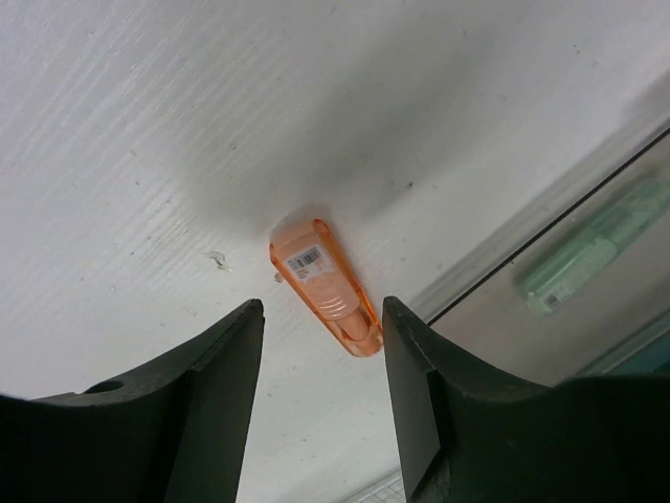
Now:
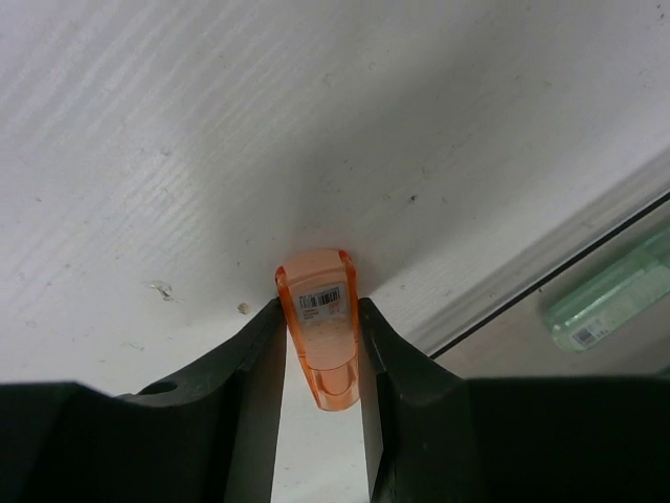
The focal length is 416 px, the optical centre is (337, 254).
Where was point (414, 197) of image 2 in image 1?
[411, 184]
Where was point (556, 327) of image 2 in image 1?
[531, 294]
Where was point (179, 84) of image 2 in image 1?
[246, 98]
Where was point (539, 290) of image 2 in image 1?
[512, 263]
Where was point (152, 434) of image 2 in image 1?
on the gripper
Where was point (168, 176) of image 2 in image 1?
[231, 166]
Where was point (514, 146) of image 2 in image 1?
[483, 144]
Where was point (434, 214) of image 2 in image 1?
[427, 197]
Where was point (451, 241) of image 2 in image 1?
[440, 220]
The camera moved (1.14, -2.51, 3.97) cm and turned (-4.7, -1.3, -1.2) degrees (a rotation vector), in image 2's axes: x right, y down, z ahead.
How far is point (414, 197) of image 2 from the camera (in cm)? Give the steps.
In image 1: (411, 184)
Lens distortion: small
With the camera's turn undone = (411, 184) rotated by (4.7, 1.3, 1.2) degrees = (424, 150)
Parallax in y = 150 − 197 = -47 px
Pixels from centre = 150 − 254 = -104 px
Depth = (focal length × move down − pixels from centre × move ahead) ÷ parallax = (416 × (-2.51) − (-104) × 3.97) ÷ (-47) = (-1044.16 − (-412.88)) ÷ (-47) = -631.28 ÷ (-47) = 13.4 cm
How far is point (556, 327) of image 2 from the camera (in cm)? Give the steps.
In image 1: (531, 294)
Lens distortion: small
With the camera's turn undone = (531, 294) rotated by (4.7, 1.3, 1.2) degrees = (541, 264)
Parallax in y = 264 − 327 = -63 px
Pixels from centre = 264 − 254 = 10 px
Depth = (focal length × move down − pixels from centre × move ahead) ÷ parallax = (416 × (-2.51) − 10 × 3.97) ÷ (-63) = (-1044.16 − 39.7) ÷ (-63) = -1083.86 ÷ (-63) = 17.2 cm
